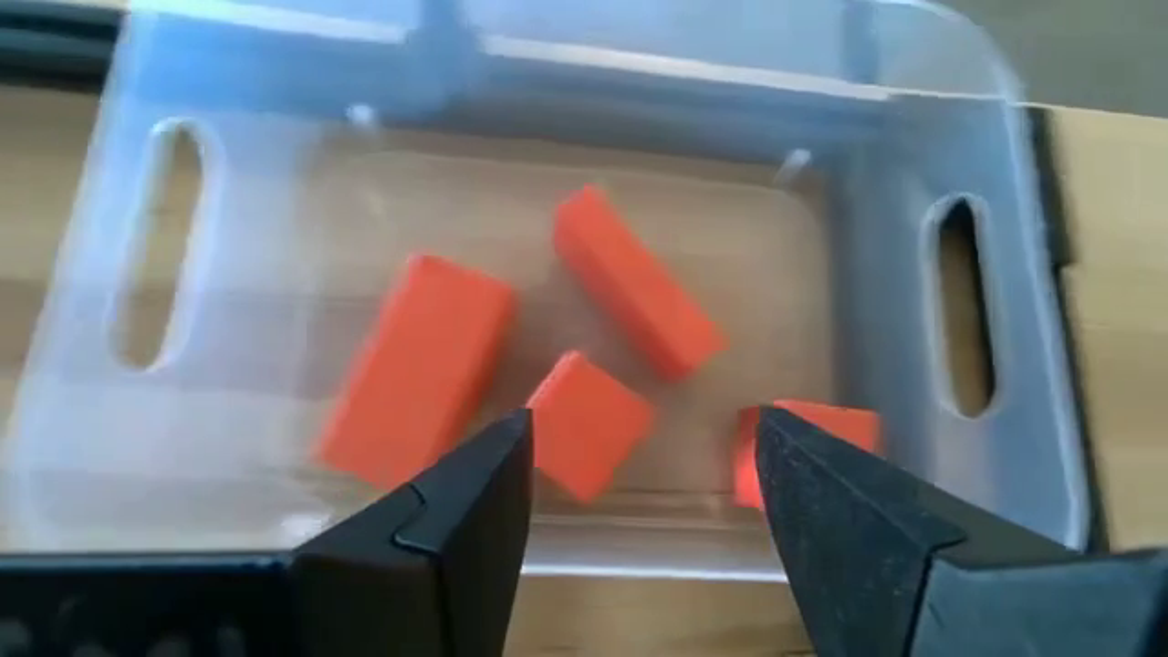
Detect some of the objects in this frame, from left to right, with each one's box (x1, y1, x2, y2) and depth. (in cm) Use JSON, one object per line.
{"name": "clear plastic bin", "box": [2, 0, 1088, 579], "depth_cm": 21.0}
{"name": "red block", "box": [318, 256, 516, 489], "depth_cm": 16.0}
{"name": "red block", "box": [527, 350, 653, 502], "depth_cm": 16.0}
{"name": "red block", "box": [553, 186, 725, 380], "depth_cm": 17.3}

